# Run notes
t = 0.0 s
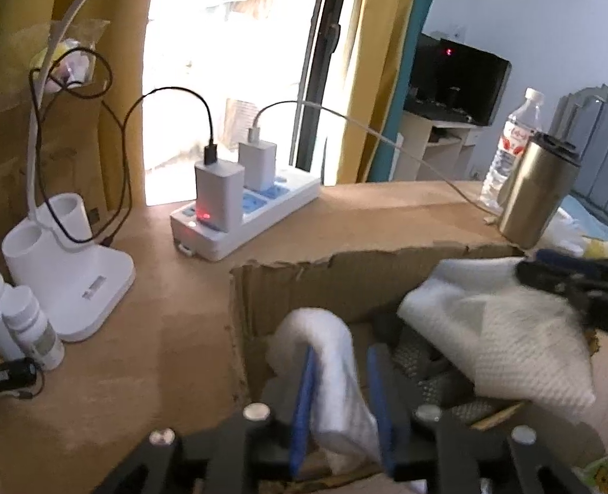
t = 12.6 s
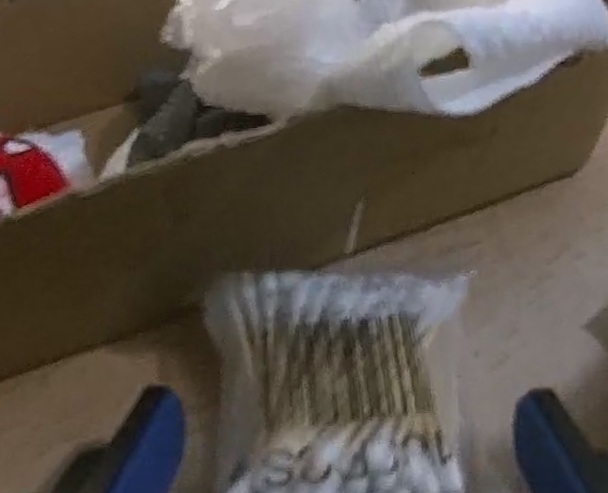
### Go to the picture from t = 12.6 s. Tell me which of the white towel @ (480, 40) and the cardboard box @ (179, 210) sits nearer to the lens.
The white towel

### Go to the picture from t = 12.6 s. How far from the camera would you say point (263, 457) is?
4.4 inches

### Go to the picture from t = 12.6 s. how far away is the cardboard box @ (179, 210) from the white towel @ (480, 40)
2.8 inches

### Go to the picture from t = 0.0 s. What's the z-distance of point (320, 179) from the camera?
15.7 inches

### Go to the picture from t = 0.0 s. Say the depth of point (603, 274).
6.1 inches

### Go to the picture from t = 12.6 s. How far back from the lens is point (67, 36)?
7.9 inches

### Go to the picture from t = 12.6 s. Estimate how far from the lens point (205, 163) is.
4.6 inches

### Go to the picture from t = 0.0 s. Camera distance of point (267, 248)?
12.4 inches

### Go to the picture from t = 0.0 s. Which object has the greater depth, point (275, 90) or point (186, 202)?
Point (275, 90)

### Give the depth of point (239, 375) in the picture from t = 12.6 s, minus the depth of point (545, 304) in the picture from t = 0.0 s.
-1.1 inches

